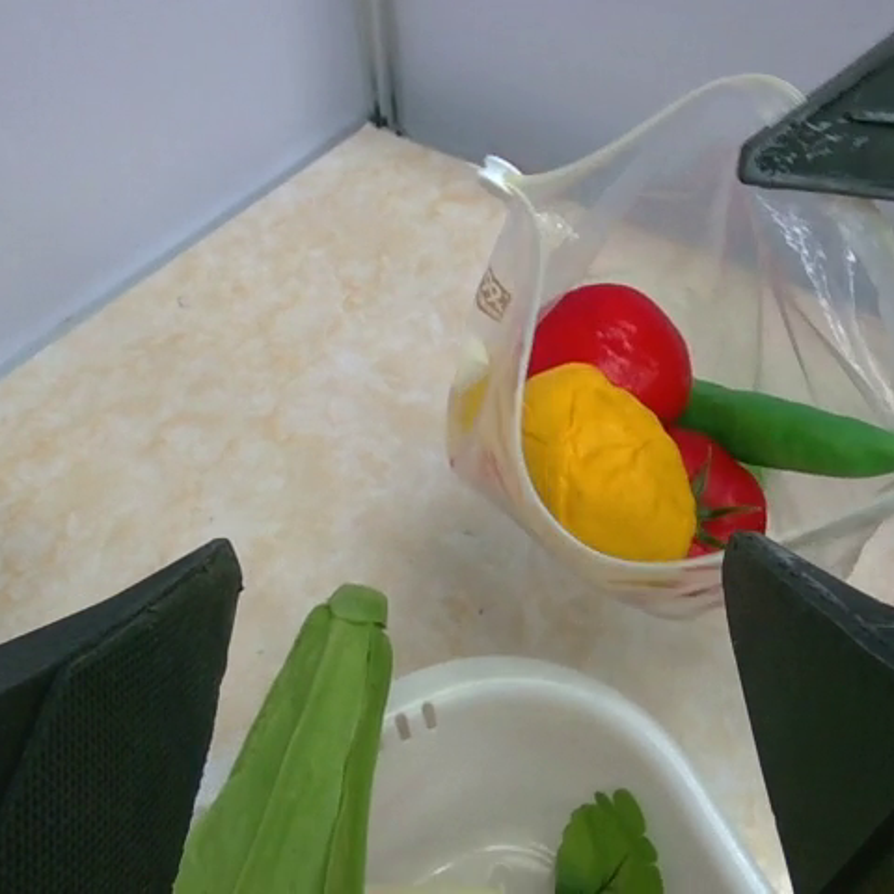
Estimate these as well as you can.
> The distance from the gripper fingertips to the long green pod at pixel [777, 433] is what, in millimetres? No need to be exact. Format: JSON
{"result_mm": 187}
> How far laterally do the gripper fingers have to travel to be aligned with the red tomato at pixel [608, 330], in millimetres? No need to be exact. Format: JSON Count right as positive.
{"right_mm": 49}
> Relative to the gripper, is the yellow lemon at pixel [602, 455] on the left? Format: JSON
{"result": false}
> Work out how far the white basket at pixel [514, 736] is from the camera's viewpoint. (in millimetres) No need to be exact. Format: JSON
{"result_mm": 354}
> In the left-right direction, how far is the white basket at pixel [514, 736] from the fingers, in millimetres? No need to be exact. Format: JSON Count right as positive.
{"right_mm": 13}
